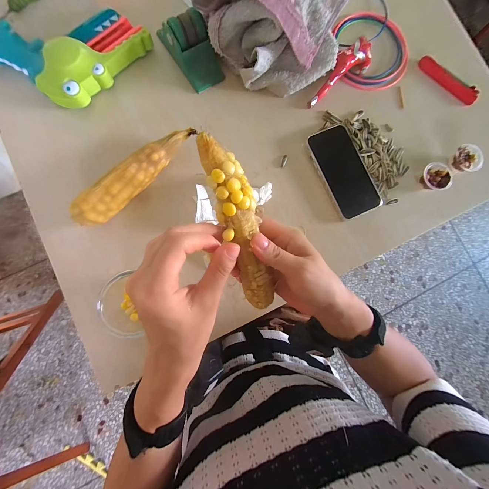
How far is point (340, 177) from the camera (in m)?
0.335
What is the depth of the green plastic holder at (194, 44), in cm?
32.5
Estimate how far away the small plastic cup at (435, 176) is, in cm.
34.0
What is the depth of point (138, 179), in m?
0.285
